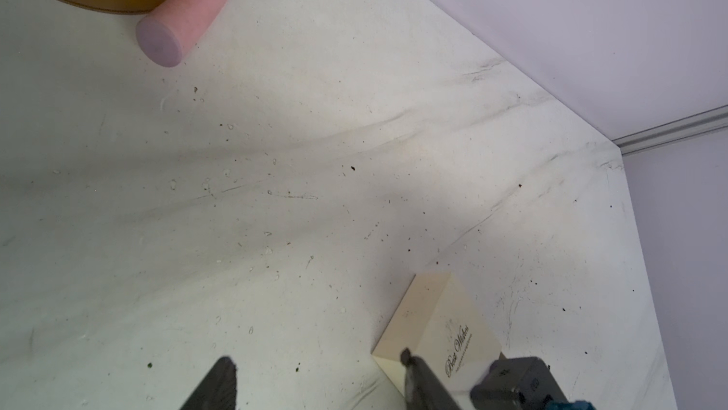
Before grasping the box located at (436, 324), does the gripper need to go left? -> nope
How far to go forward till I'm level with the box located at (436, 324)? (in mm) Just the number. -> 103
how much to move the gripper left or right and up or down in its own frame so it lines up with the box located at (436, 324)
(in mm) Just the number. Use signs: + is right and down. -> 79, 95
